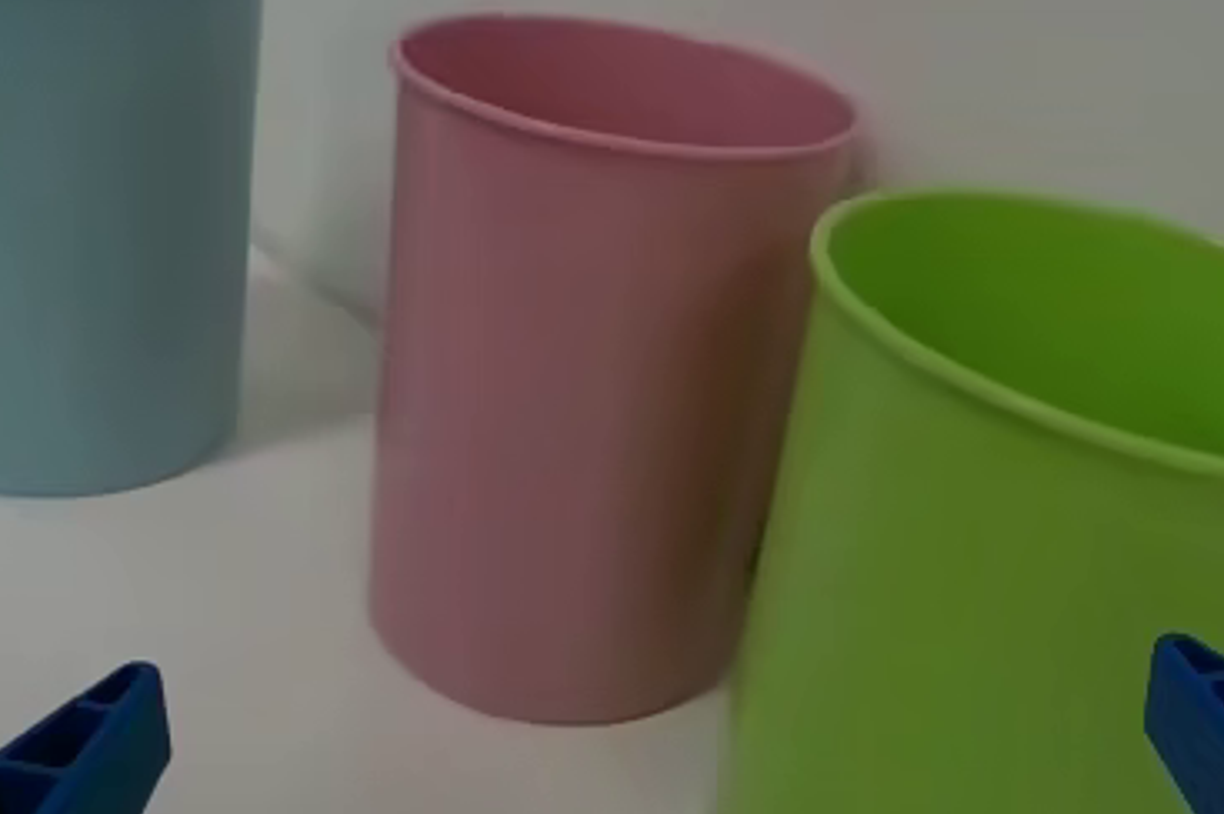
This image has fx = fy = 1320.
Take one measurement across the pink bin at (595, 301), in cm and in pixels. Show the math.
Real size ≈ 26.6 cm
Opposite edges: (599, 720), (626, 26)
Size in the image = √((626 - 599)² + (720 - 26)²) = 695 px
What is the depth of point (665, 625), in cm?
47.2
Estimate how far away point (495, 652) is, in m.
0.46
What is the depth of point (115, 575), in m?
0.51
